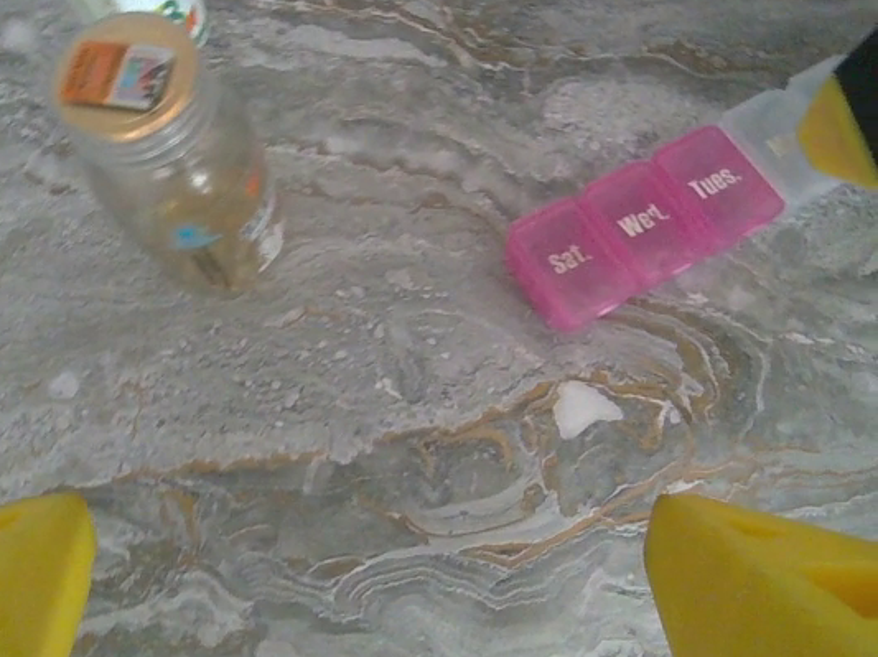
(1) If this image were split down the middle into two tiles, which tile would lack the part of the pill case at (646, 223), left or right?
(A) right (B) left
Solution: (B)
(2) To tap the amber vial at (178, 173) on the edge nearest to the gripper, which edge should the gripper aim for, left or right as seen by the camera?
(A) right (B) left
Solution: (A)
